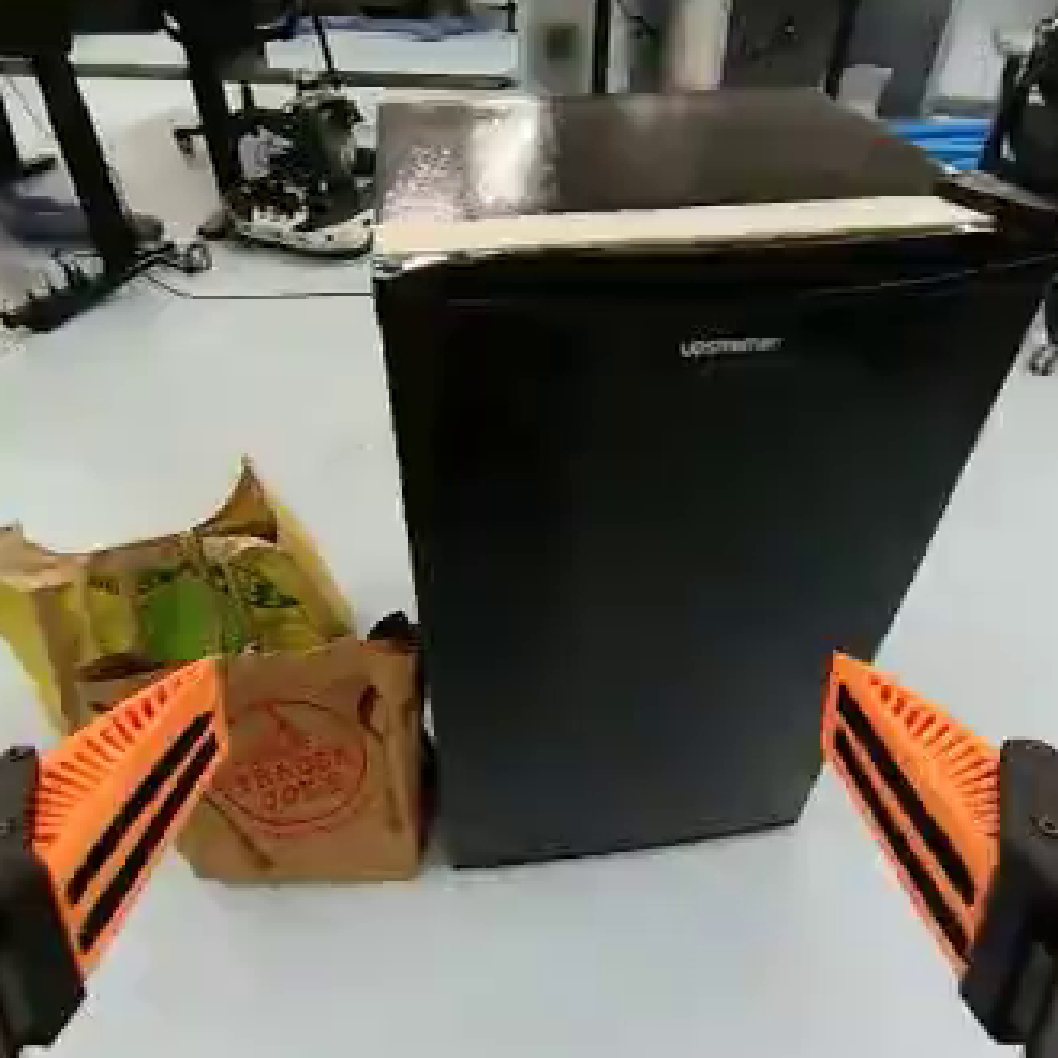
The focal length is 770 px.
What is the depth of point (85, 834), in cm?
12.7
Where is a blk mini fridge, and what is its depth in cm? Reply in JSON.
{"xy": [696, 480], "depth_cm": 58.2}
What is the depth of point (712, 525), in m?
0.615
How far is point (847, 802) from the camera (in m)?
1.019
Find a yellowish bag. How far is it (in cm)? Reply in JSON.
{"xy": [72, 615], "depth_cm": 105.1}
